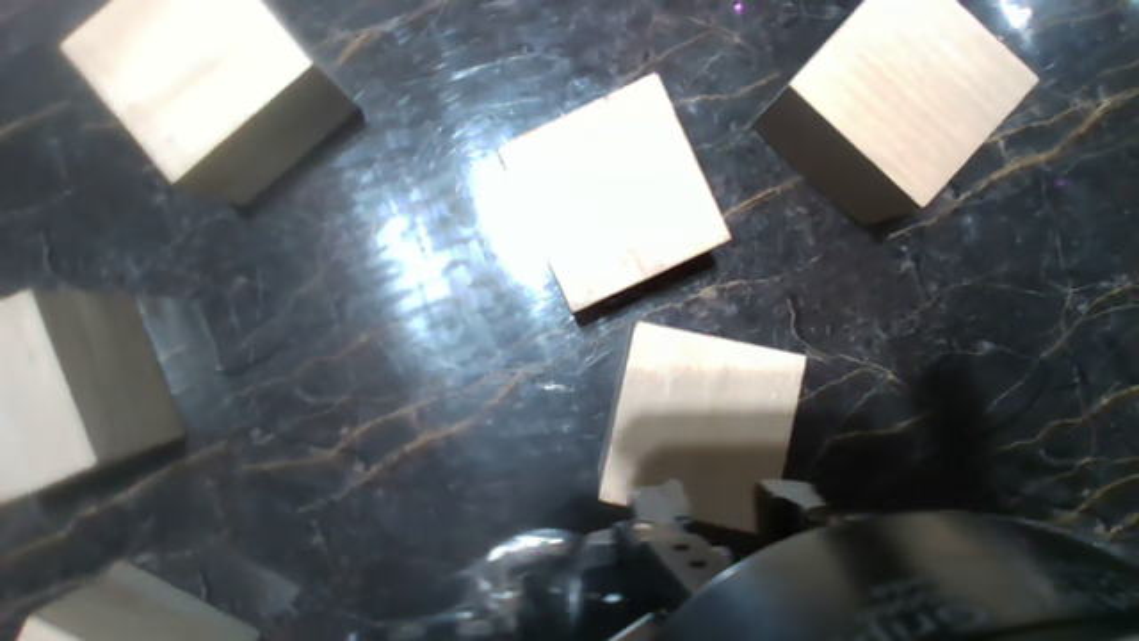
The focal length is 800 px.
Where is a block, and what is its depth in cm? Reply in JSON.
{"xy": [892, 107], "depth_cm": 26.6}
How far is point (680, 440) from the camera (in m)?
0.265
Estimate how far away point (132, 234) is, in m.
0.320
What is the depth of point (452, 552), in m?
0.321
